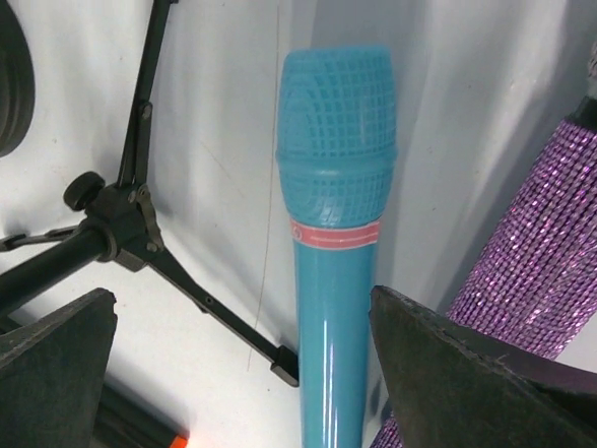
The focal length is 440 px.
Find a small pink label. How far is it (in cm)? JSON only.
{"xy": [333, 239], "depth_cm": 16.6}
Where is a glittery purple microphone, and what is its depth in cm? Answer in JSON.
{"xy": [585, 222], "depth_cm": 13.2}
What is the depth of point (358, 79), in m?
0.140
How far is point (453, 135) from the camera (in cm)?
17.0
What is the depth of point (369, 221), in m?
0.164
